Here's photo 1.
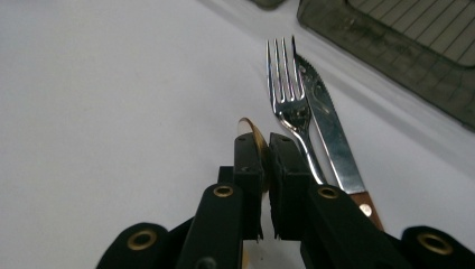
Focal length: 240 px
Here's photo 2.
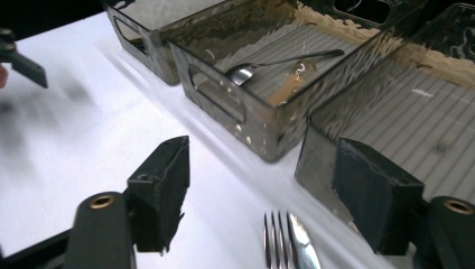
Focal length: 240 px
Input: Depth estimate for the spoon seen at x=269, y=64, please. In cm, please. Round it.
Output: Around 33 cm.
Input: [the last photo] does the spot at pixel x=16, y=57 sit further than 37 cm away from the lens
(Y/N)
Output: N.
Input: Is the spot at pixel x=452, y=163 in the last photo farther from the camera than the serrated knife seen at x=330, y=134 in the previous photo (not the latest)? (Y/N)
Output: Y.
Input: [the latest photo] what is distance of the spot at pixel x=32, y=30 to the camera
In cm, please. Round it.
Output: Around 50 cm.
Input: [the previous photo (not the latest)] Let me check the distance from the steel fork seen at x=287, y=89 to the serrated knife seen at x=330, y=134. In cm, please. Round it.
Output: Around 4 cm.
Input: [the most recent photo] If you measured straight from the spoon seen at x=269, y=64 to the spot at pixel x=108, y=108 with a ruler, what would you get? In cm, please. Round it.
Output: Around 21 cm.
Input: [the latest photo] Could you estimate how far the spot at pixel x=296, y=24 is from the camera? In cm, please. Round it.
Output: Around 40 cm.
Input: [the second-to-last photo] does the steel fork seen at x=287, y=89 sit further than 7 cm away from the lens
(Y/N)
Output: Y.
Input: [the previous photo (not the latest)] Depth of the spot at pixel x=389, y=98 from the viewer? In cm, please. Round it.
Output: Around 16 cm.
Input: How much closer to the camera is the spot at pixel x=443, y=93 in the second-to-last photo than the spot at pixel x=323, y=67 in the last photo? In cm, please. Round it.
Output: 17 cm.
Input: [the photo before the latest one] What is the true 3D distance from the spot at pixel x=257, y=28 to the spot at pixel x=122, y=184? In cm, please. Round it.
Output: Around 15 cm.
